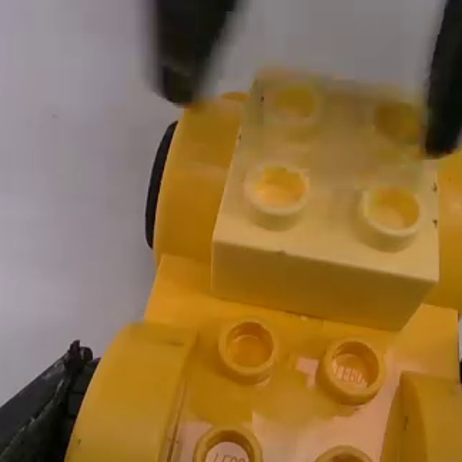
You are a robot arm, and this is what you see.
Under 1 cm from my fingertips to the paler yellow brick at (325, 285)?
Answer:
No.
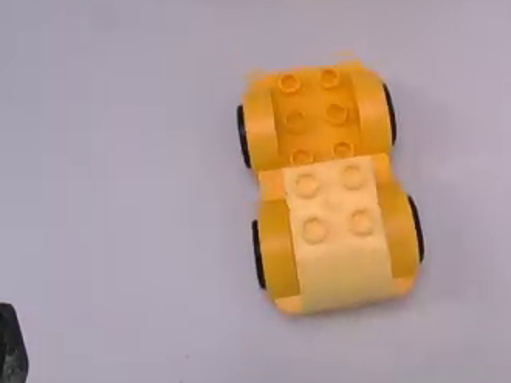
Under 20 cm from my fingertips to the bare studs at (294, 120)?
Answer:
Yes.
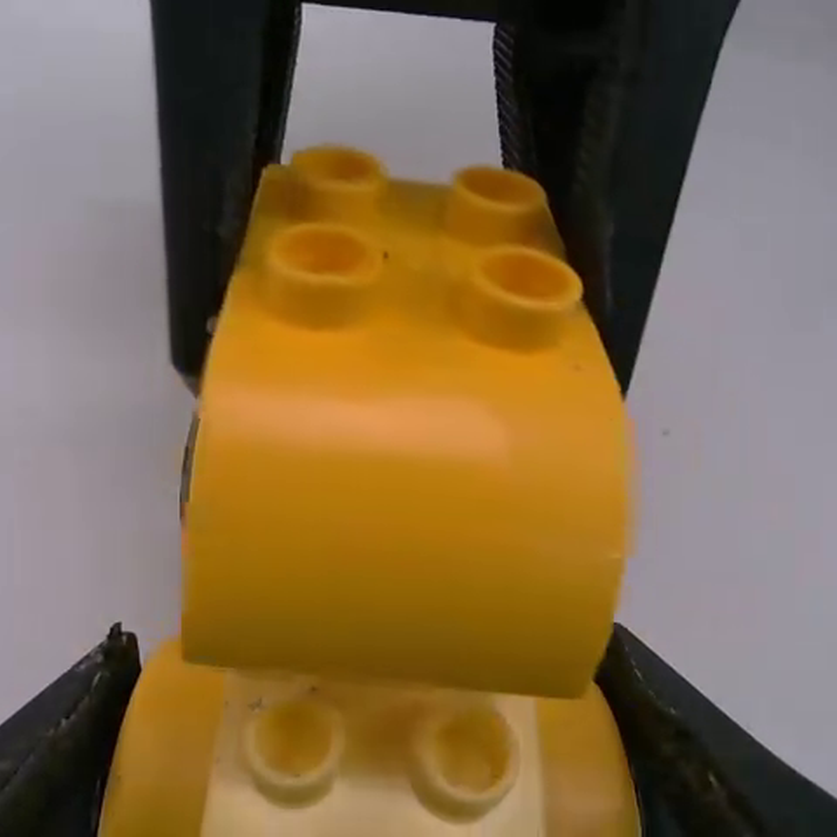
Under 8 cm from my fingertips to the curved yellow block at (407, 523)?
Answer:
Yes.
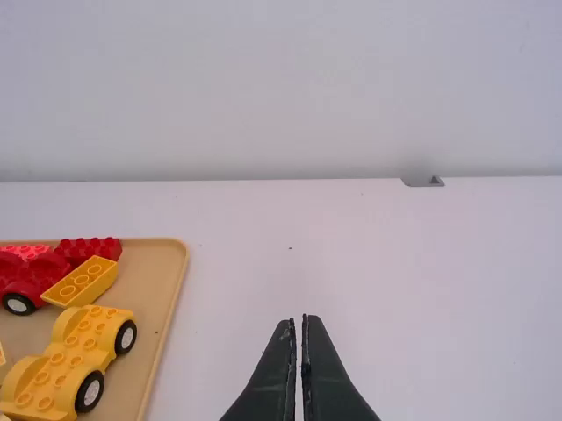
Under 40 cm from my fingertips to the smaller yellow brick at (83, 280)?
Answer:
Yes.
